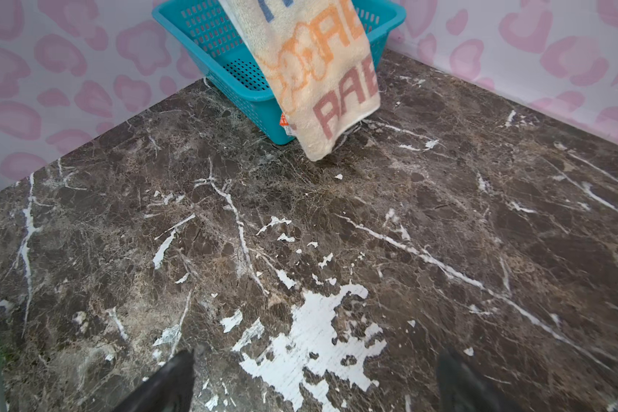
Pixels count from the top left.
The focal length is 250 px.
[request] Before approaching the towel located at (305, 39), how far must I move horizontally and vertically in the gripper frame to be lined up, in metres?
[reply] It's 0.005 m left and 0.127 m up in the gripper's frame.
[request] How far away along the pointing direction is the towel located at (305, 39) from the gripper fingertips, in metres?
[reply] Something like 0.232 m.
